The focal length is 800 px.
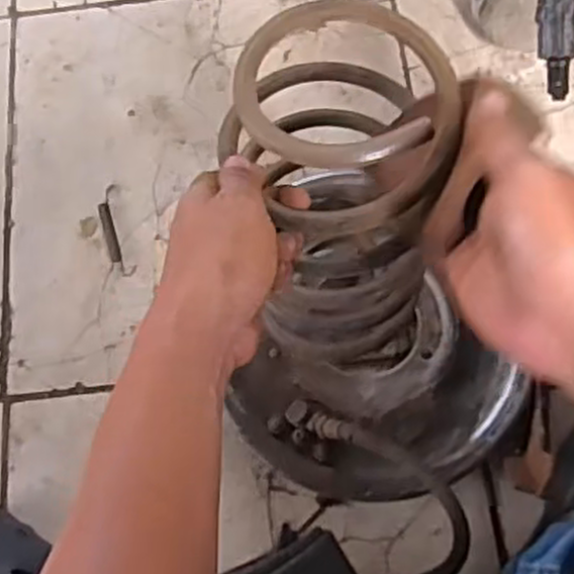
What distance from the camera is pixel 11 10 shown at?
2.704 feet

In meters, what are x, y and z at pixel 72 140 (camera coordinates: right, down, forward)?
(-0.214, -0.145, 0.772)

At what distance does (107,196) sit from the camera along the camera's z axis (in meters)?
0.763

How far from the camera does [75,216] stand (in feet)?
2.499

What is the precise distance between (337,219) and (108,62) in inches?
18.82

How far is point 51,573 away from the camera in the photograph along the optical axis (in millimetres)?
319

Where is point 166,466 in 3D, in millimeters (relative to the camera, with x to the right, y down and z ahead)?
(-51, 72, 342)

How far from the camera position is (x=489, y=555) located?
2.242 feet

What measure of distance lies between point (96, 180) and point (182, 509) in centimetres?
49.2

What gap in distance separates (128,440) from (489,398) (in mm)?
394

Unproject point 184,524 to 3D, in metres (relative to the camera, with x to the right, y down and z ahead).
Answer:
(-0.042, 0.093, 0.334)

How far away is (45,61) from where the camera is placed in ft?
2.657

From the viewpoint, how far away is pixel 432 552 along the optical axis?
688mm

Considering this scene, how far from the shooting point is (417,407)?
67.6 centimetres

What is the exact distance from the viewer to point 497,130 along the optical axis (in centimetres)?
36.3
